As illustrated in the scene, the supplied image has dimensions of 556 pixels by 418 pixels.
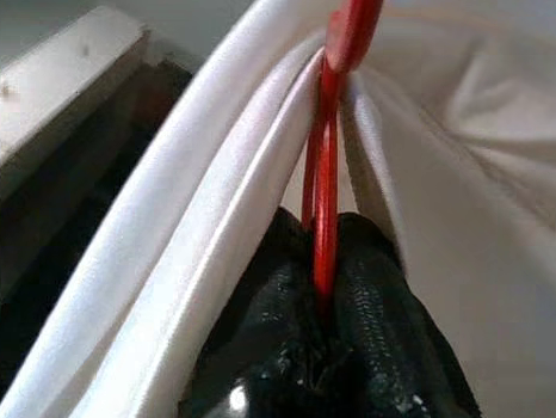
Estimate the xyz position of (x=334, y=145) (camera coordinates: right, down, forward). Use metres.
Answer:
(0.010, -0.011, 0.085)

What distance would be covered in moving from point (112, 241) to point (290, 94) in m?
0.04

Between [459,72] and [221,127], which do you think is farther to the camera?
[459,72]

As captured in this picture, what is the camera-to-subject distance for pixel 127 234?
81 millimetres

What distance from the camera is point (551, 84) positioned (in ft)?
0.41

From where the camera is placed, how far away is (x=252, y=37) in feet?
0.32

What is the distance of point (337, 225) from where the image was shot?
0.08 m

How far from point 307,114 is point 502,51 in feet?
0.22

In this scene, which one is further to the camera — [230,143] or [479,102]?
[479,102]

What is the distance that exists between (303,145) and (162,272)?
3.4 centimetres

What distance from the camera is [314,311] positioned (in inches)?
2.62

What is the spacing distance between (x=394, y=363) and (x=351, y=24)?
4.9 cm

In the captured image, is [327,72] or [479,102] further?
[479,102]

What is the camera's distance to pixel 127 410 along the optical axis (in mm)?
66

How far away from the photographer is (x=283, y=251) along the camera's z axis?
0.243 feet

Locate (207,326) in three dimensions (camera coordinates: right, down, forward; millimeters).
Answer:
(-10, 16, 68)

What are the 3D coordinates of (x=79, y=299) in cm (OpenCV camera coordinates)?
(-3.2, 1.5, 7.8)

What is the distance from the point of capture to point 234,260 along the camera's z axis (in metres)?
0.07

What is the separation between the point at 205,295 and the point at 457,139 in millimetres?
89

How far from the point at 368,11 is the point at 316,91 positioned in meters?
0.02

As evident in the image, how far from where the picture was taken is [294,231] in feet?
0.27
